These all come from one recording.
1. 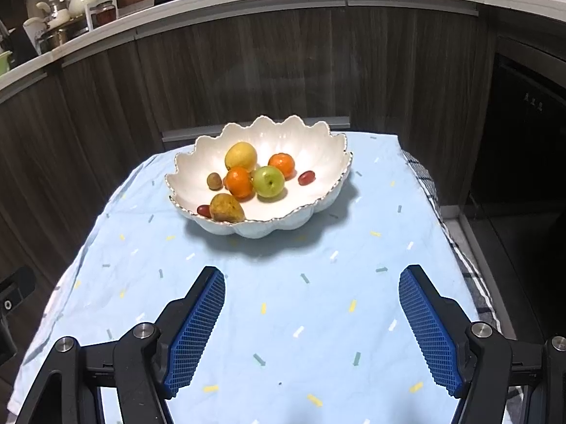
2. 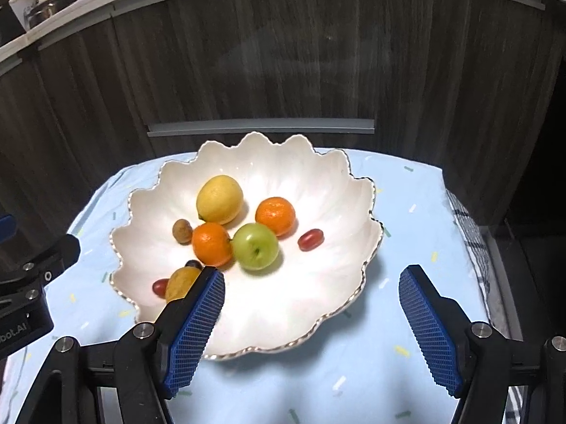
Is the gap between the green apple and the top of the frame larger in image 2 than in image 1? yes
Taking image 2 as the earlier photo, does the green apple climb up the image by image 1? yes
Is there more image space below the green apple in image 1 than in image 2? yes
